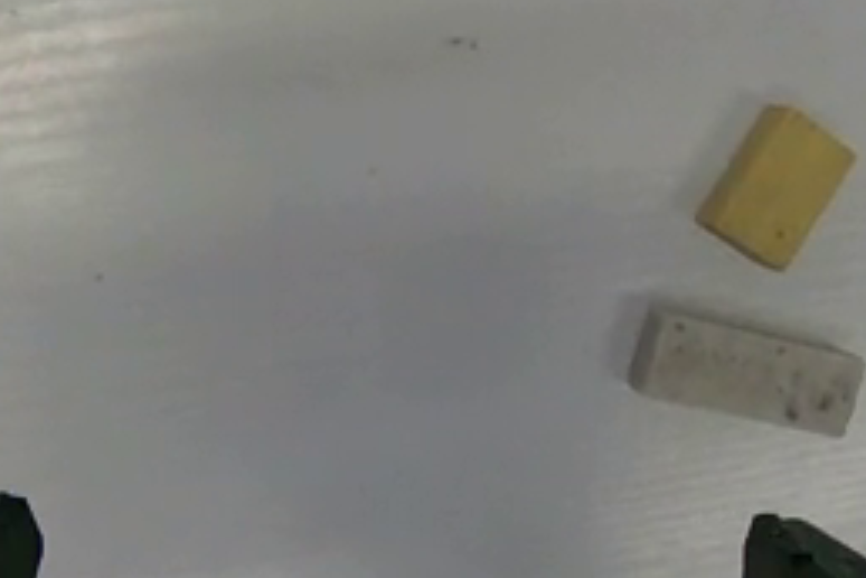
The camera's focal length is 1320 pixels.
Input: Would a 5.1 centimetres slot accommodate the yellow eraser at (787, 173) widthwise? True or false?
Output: true
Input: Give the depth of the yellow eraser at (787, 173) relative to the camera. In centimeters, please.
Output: 30.2 centimetres
